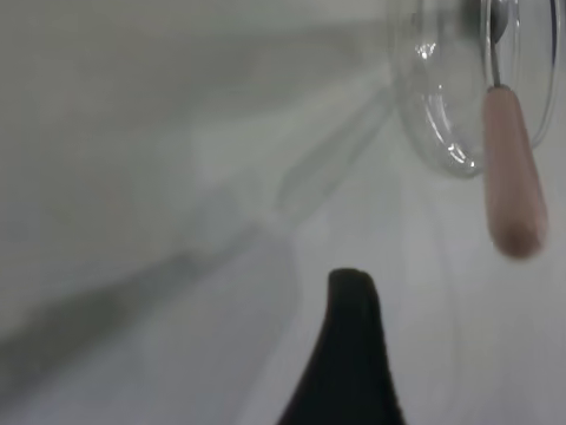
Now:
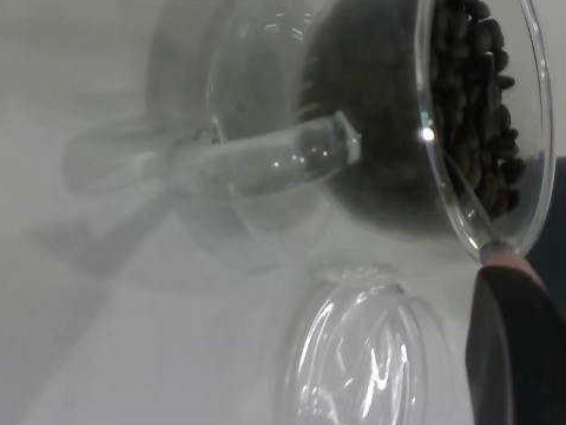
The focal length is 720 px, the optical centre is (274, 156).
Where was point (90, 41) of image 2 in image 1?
out of view
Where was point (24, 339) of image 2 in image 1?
out of view
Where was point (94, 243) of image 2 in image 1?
out of view
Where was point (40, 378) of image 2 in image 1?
out of view
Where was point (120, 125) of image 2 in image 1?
out of view
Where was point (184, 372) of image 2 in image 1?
out of view
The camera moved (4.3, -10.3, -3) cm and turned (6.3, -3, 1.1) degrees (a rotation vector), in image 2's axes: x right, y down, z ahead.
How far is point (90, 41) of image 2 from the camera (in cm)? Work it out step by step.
Match in image 1: out of view, so can't triangulate
Estimated depth ≈ 19.1 cm
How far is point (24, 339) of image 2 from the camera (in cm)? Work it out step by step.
Match in image 1: out of view, so can't triangulate
Estimated depth ≈ 17.0 cm
